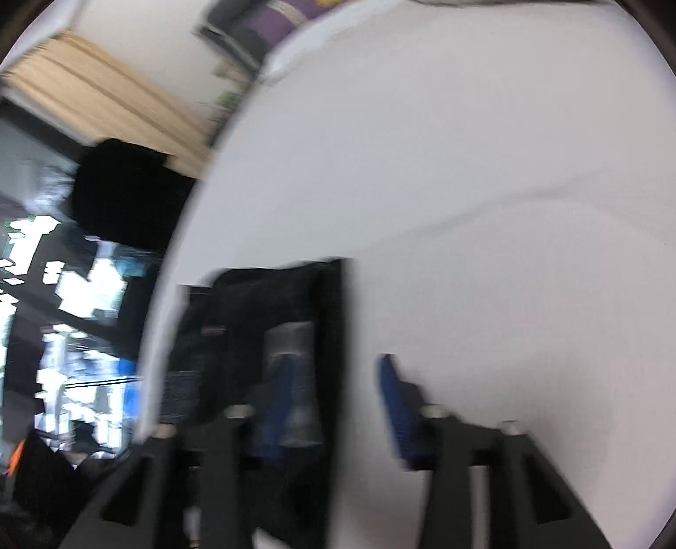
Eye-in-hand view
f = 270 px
Input: Is the dark chair located at column 123, row 192 more in the foreground than the point at column 314, row 375?
Output: no
Input: What distance separates the point at column 469, row 311 from the camera in inches? A rough figure will do.
Output: roughly 6 inches
Input: What distance is the point at column 114, row 341 from the camera at in inches? A rough figure will do.
Output: roughly 47 inches
Input: Am I right that the point at column 481, row 171 is closer to the camera than the point at column 142, row 265, or not?
Output: yes
Input: how far between the point at column 360, row 490 and the point at column 114, row 341
Answer in inches. A rough figure will do.
Output: roughly 69 inches
Input: Could you estimate how far the point at column 360, row 490 is from the camera in inches? A rough figure will do.
Output: roughly 6 inches
